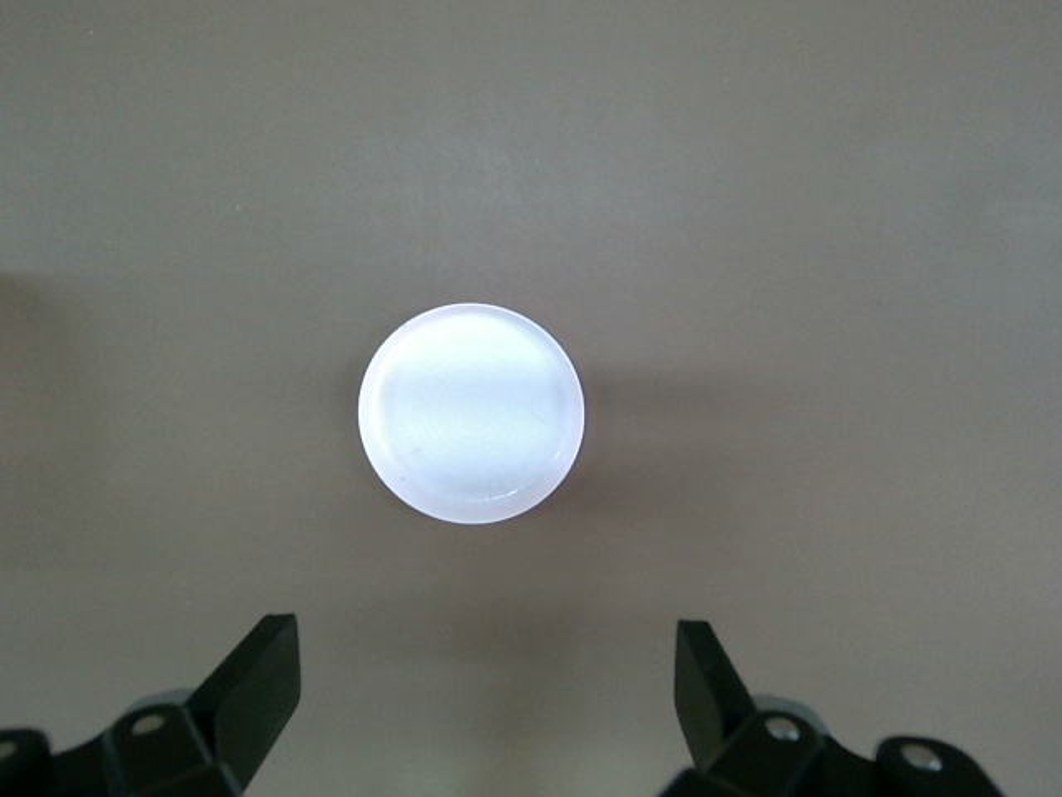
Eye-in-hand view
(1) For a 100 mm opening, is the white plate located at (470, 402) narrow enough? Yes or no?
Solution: No.
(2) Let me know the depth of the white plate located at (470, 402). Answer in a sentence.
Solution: The white plate located at (470, 402) lies at roughly 0.545 m from the camera.
